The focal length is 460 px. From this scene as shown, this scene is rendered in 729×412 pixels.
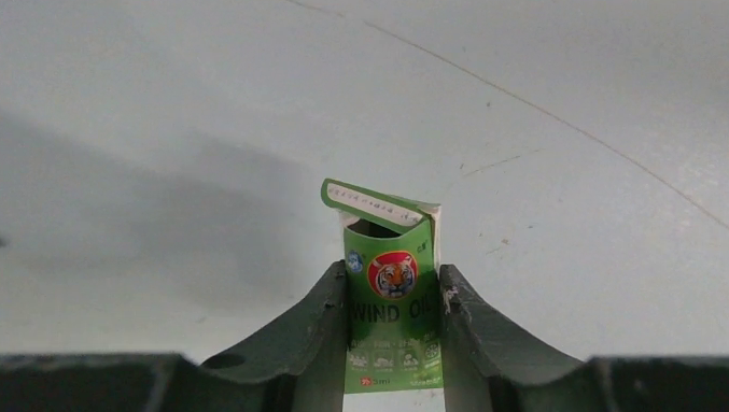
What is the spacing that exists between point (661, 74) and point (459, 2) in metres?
0.087

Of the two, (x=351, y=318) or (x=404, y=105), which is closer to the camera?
(x=351, y=318)

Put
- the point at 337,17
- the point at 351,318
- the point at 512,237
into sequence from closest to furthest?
the point at 351,318 → the point at 337,17 → the point at 512,237

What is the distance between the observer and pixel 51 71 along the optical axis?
0.160 metres

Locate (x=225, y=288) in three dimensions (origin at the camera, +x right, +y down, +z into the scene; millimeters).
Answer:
(-52, 31, 179)

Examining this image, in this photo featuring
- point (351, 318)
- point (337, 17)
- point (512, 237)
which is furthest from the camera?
point (512, 237)

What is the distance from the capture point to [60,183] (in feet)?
0.549

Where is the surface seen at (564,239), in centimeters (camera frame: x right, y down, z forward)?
(8.3, 1.4, 18.5)

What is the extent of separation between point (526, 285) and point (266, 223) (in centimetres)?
10.8

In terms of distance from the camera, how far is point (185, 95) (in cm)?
16.4

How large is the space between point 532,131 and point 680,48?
6.8 centimetres

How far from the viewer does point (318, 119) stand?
169mm

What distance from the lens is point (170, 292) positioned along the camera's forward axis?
0.583ft

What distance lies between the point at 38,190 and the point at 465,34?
0.159 metres

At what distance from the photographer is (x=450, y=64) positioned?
16.8 cm

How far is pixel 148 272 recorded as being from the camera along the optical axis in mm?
176

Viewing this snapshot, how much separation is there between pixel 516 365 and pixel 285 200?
12.0 centimetres

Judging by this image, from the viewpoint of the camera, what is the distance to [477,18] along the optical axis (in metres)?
0.166

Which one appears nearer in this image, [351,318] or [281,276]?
[351,318]

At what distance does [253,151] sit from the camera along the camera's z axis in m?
0.170

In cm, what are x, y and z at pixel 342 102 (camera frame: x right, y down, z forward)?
(-0.7, -3.7, 16.8)

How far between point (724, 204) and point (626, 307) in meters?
0.061
